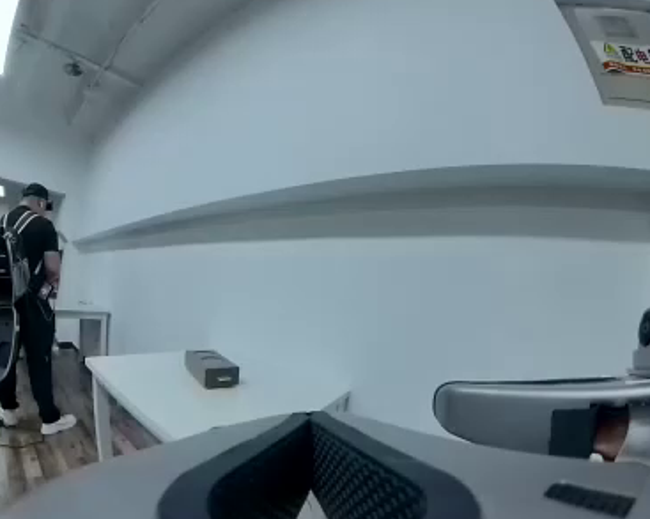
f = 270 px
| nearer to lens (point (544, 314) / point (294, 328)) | Point (544, 314). |
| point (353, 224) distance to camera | 1000 mm. |
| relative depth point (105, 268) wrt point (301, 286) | 1160 mm. |
